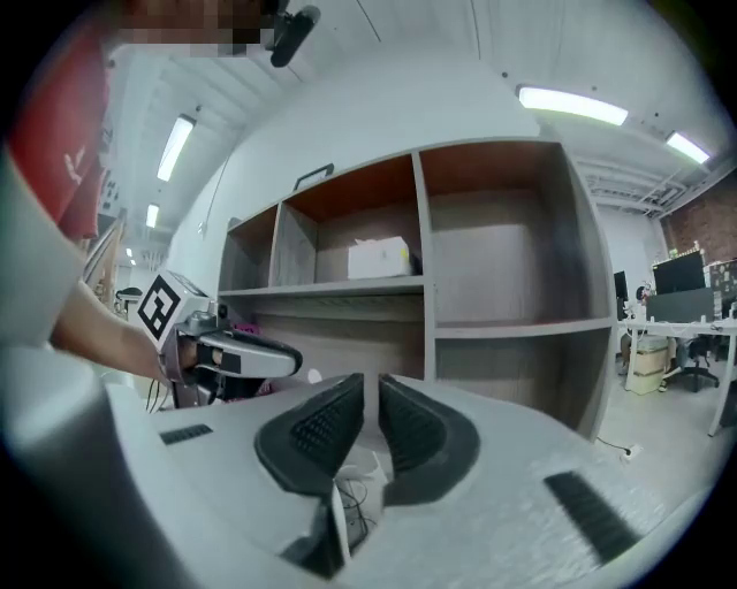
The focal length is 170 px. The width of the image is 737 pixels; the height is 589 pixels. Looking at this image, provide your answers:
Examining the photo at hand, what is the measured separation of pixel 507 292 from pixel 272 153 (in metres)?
1.156

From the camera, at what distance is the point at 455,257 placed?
12.88 inches

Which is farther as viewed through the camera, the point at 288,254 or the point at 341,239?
the point at 341,239

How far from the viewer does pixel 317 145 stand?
551 mm

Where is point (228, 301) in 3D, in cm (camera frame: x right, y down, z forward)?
(-46.8, 3.8, 47.0)

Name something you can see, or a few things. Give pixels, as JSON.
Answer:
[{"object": "brick wall", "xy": [719, 237]}]

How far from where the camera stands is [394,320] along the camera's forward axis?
1.163ft

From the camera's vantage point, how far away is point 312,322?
0.451 meters

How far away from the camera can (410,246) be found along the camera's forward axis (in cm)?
36.7

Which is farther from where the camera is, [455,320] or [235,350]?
[455,320]

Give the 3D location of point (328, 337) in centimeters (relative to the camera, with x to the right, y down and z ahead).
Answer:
(-11.1, 12.1, 42.7)

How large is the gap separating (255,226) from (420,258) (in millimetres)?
487

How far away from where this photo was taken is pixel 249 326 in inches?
20.69

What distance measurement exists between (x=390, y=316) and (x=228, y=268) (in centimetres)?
54.5

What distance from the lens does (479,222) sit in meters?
0.311

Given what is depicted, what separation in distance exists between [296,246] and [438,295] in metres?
0.343

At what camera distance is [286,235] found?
0.367 metres

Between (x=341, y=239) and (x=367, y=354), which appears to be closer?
(x=367, y=354)
